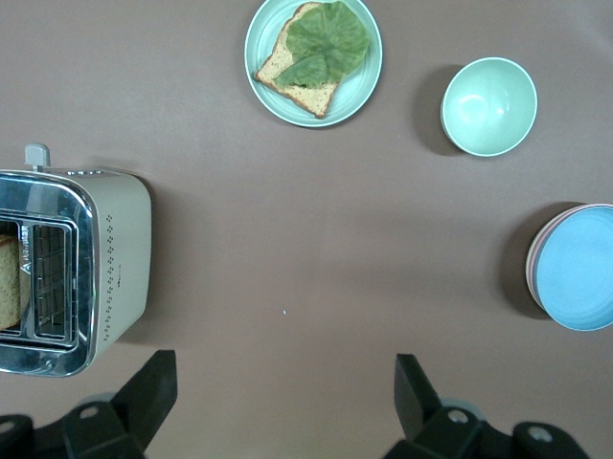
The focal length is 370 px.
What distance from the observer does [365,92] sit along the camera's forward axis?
1.804 feet

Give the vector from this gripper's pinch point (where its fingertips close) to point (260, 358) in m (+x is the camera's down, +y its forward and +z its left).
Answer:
(0.153, 0.474, 0.075)

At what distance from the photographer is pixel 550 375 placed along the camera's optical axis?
0.65 m

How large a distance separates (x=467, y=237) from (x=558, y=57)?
301 millimetres

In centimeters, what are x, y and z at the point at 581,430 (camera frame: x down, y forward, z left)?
(35.7, 66.6, -49.2)

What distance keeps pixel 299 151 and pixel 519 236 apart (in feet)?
1.26

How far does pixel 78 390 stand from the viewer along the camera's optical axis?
646 mm

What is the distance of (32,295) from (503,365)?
0.72 metres

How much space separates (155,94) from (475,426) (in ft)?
1.96

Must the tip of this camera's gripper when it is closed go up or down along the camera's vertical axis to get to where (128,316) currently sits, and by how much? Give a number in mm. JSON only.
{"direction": "down", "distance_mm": 60}

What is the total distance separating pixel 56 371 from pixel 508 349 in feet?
2.25

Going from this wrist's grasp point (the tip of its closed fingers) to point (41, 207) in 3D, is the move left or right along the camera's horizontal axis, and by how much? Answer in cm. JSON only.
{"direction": "left", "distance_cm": 28.8}

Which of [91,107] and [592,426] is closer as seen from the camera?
[91,107]

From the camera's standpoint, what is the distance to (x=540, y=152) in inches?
22.86

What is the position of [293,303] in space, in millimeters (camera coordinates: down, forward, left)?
(117, 621, 27)

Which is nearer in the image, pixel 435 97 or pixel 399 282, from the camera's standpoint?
pixel 435 97

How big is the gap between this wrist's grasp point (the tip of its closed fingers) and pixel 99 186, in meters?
0.39

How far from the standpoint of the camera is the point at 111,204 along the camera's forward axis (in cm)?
45.7

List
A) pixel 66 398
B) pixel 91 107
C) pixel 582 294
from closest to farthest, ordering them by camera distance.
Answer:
1. pixel 91 107
2. pixel 582 294
3. pixel 66 398

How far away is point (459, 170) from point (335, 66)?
0.820 ft

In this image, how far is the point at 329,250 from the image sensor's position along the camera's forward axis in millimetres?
606

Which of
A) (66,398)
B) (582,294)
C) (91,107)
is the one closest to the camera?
(91,107)

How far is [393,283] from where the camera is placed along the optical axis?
2.024ft

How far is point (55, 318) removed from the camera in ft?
1.51

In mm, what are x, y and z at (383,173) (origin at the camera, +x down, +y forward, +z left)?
(-95, 584, -117)

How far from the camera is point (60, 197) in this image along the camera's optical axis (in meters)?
0.41

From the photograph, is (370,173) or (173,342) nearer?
(370,173)
